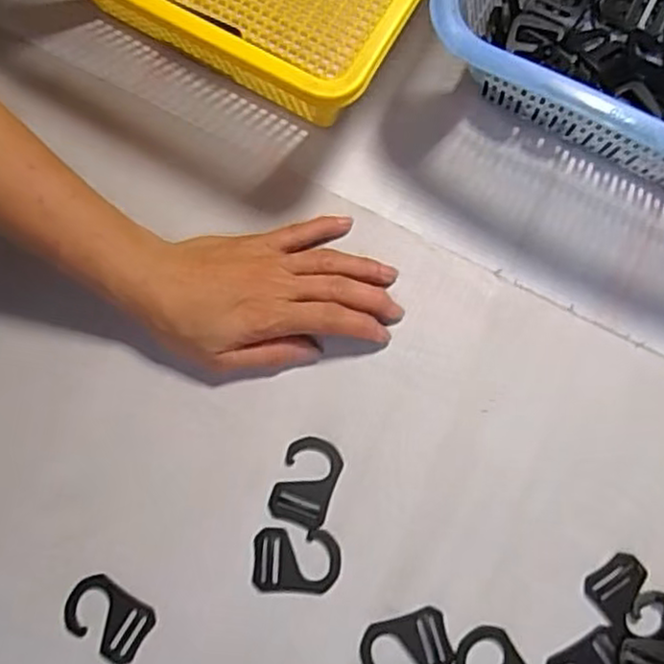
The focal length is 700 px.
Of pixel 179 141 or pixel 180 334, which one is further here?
pixel 179 141

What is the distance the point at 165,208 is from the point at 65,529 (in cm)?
20.5

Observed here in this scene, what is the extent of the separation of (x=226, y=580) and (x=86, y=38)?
0.36 m

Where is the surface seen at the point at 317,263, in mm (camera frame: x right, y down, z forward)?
(-9, -42, 418)

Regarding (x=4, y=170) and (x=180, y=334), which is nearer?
(x=4, y=170)

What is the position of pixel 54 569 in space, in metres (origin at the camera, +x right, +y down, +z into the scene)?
(-0.161, 0.137, 0.417)

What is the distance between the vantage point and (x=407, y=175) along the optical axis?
0.46 meters

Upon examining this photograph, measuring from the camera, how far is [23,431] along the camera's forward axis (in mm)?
437

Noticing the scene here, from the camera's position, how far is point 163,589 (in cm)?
41.5

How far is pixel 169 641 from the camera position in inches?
16.16

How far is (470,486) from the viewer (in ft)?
1.38

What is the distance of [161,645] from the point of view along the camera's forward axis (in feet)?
1.34

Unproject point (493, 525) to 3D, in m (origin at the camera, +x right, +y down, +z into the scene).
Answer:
(0.096, 0.113, 0.417)

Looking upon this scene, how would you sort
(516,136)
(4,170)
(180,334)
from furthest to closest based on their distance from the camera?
(516,136), (180,334), (4,170)

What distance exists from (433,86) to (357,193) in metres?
0.09

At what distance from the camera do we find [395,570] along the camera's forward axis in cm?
41.4

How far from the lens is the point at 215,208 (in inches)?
17.89

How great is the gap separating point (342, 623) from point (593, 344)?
22.3 centimetres

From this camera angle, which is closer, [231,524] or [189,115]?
[231,524]

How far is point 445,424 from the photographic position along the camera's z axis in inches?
16.86

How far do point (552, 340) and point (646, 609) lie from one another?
0.529 feet

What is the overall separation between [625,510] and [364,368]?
17.4 centimetres

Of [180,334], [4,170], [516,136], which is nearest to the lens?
[4,170]
